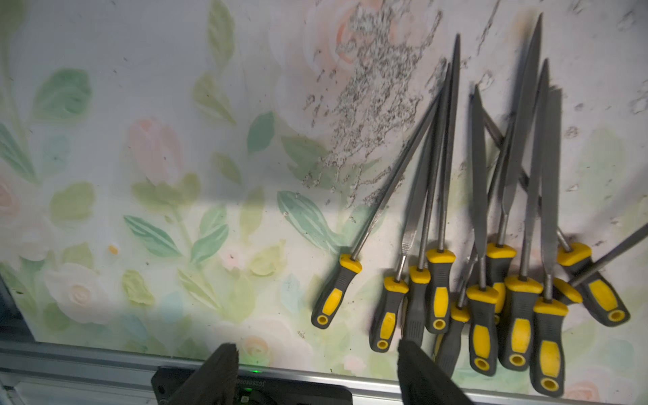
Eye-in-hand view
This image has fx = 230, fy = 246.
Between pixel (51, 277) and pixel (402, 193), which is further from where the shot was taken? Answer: Pixel (51, 277) sits farther back.
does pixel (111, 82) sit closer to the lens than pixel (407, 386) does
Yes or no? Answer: no
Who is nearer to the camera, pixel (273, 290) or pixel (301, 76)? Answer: Going with pixel (301, 76).
